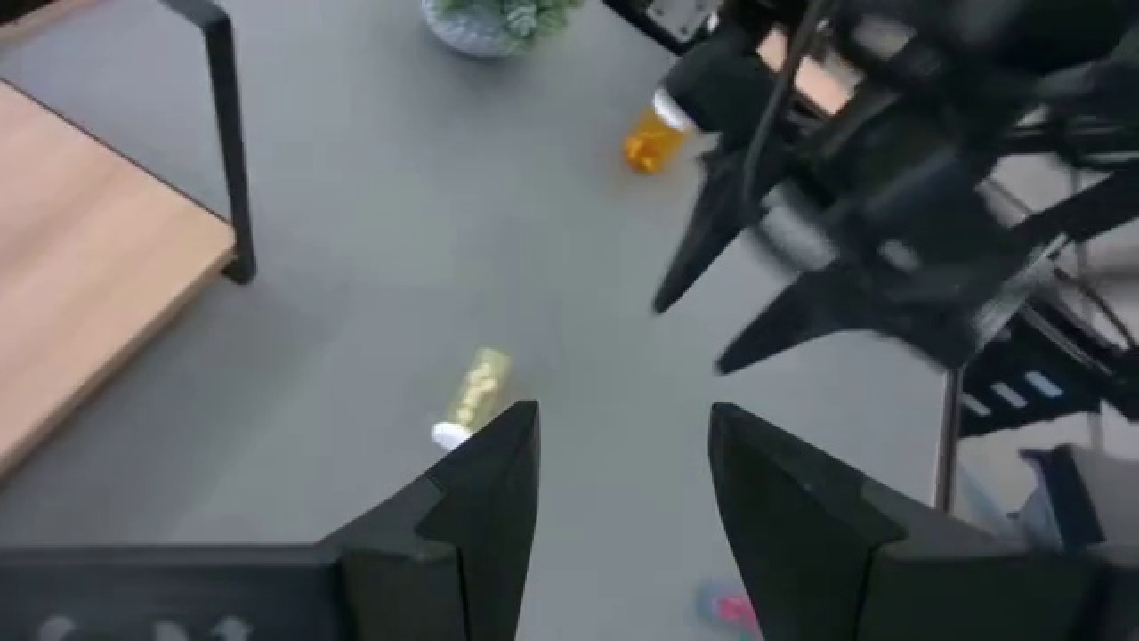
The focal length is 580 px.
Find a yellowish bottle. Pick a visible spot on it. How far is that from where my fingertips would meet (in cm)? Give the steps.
Where the fingertips would meet: at (628, 426), depth ≈ 11.0 cm
Yellowish bottle: at (654, 141), depth ≈ 47.3 cm
Ahead = object depth − fingertip depth = 47.3 − 11.0 = 36.3 cm
Right of the fingertips ≈ 5.5 cm
Down from the fingertips ≈ -17.0 cm
Total distance = √(ahead² + right² + down²) = √(36.3² + 5.5² + (-17.0)²) = 40.5 cm
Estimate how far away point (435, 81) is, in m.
0.441
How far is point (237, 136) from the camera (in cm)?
22.6
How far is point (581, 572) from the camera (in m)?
0.339
